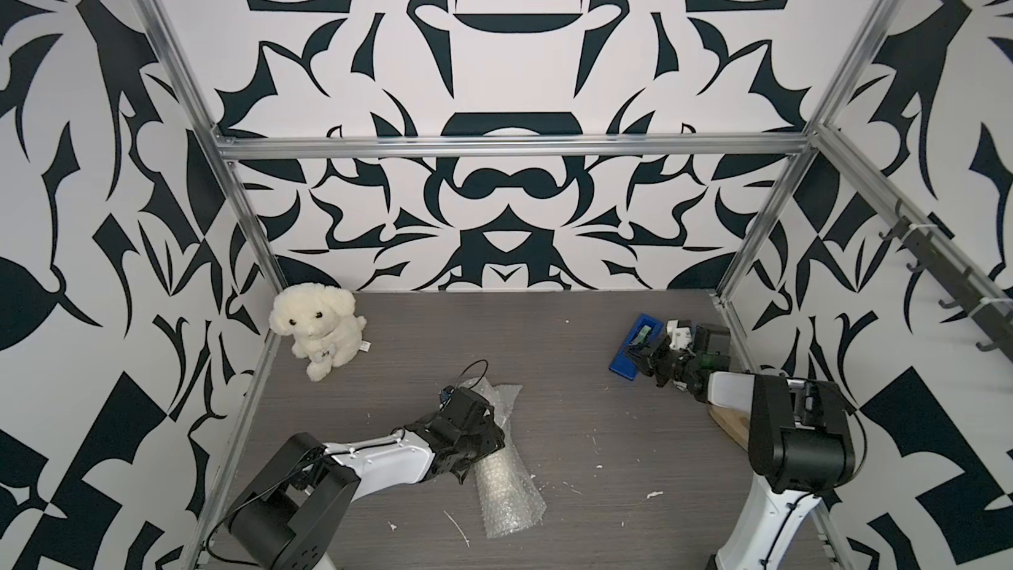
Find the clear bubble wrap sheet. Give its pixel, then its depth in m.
(511, 502), 0.829 m
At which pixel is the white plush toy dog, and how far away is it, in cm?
(322, 323), 94.6 cm
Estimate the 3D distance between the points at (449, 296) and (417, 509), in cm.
57.8
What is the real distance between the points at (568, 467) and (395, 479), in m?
0.443
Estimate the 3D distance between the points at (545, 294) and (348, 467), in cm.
83.5
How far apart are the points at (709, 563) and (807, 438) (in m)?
0.273
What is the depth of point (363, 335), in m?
1.112
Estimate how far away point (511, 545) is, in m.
0.838
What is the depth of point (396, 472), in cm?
58.6
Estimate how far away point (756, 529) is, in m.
0.600
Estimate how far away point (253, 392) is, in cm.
109.9
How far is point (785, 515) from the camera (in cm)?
57.6
